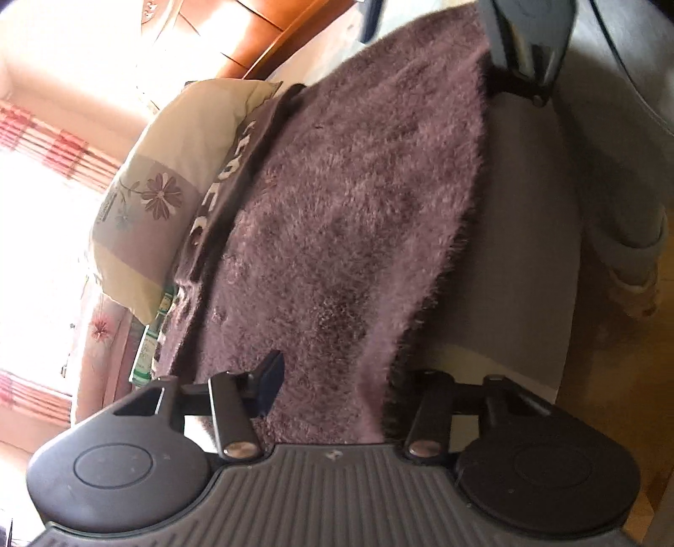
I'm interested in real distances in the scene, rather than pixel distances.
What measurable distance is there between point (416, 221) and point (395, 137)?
78 mm

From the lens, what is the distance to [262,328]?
0.235 meters

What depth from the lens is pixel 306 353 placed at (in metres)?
0.185

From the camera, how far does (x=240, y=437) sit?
0.215ft

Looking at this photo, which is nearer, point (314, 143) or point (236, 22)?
point (314, 143)

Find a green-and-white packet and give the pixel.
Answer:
(150, 349)

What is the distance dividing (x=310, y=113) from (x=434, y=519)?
1.282 ft

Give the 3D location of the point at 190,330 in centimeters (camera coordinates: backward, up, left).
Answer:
(-35.6, -5.9, 17.6)

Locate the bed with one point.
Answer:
(527, 253)

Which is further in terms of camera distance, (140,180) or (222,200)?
(140,180)

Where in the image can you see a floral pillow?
(160, 198)

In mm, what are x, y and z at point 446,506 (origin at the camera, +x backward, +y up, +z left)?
(-41, -38, -19)

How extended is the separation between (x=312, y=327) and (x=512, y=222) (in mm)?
127

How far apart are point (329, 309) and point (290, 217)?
11.5 cm

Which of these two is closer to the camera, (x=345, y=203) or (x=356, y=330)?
(x=356, y=330)

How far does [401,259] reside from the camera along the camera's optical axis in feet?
0.506

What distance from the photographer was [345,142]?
246mm

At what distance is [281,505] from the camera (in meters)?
0.043

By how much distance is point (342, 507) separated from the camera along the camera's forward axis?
1.68 inches

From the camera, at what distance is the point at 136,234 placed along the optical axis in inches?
23.22
